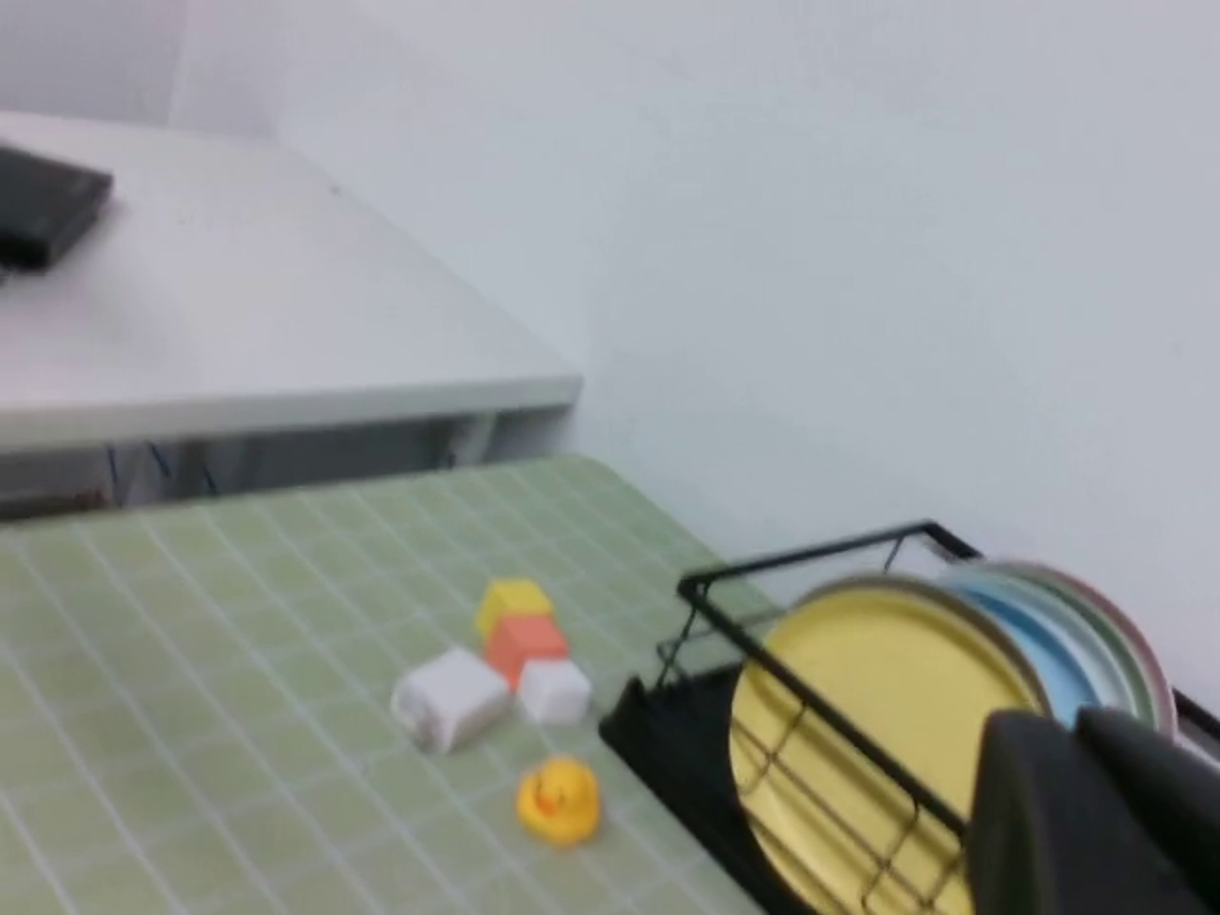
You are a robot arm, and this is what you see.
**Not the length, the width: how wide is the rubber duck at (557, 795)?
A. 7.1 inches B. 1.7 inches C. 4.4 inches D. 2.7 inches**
B

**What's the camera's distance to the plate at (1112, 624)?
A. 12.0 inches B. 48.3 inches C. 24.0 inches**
C

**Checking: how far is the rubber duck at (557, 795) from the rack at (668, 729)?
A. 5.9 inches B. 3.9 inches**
B

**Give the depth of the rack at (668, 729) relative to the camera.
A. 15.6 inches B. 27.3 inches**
B

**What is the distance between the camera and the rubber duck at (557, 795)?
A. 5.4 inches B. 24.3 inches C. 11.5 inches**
B

